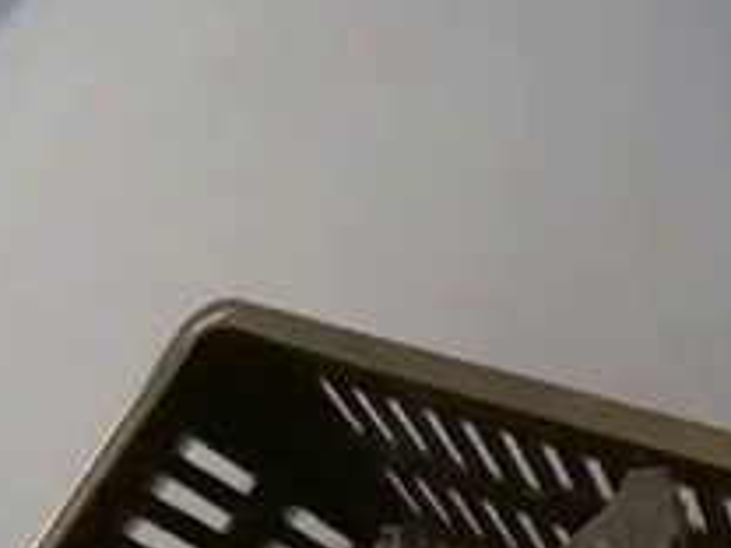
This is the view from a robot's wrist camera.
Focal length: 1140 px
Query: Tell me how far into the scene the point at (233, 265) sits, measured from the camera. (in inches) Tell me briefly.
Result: The camera is separated from the point at (233, 265) by 11.0 inches.
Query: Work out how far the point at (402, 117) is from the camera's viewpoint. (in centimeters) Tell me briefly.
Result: The depth of the point at (402, 117) is 28.0 centimeters.
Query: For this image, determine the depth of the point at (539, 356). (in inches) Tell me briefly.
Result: The point at (539, 356) is at a depth of 8.6 inches.
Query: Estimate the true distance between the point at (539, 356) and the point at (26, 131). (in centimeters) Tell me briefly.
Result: A string stretched from the point at (539, 356) to the point at (26, 131) would measure 19.1 centimeters.
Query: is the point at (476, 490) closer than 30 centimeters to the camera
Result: yep
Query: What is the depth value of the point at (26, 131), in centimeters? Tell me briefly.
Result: From where the picture was taken, the point at (26, 131) is about 35.4 centimeters away.
